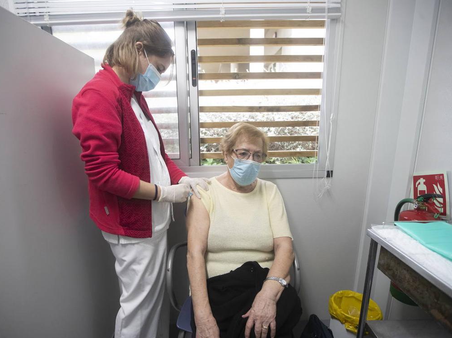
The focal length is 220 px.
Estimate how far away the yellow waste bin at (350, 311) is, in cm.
129.4
